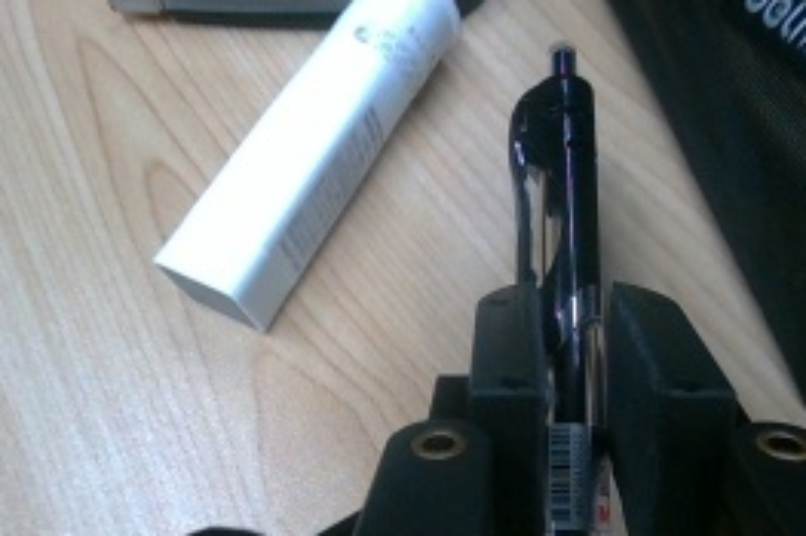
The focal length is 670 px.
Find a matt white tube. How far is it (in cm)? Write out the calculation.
Position in the image: (320, 136)
Edges: (274, 101), (371, 165)
Size in pixels = sqrt((371 - 274)**2 + (165 - 101)**2) = 116 px
Actual size ~ 2.4 cm
Distance = focal length * actual size / size in pixels = 670 * 2.4 / 116 = 13.9 cm
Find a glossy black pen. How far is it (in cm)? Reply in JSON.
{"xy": [556, 176], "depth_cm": 11.2}
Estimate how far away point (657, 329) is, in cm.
8.9
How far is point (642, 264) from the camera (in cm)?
15.0
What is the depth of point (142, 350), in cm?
13.9
